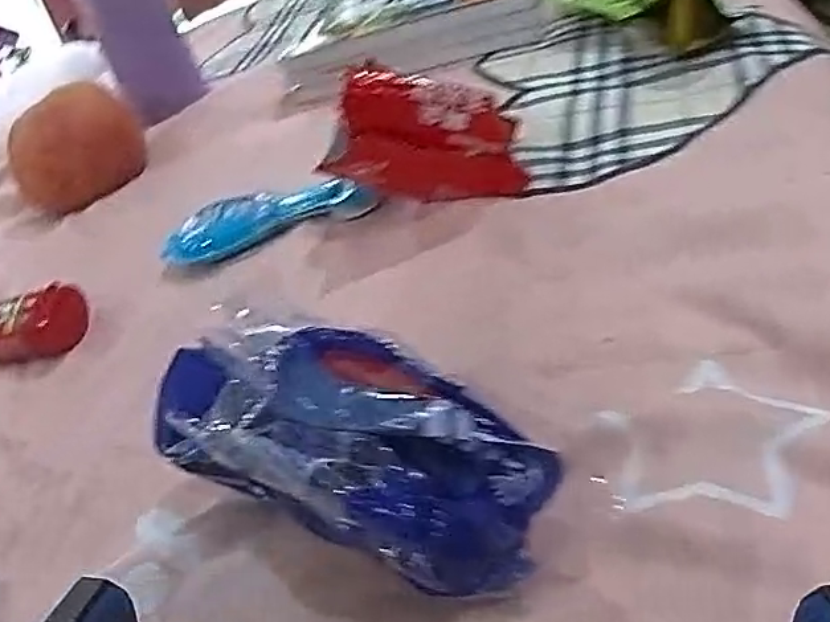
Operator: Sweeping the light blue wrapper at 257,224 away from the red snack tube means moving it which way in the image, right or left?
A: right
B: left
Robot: A
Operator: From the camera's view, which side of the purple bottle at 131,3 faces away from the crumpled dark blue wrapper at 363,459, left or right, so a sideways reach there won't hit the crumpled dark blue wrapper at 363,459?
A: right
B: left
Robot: B
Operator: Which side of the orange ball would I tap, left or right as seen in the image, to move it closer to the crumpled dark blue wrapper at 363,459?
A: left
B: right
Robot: A
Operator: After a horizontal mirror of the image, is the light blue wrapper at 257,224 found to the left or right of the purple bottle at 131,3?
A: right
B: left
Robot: B
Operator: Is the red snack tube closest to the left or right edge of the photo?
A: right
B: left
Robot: B
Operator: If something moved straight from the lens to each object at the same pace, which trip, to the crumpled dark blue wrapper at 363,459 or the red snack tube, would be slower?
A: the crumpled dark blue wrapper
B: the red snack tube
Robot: B
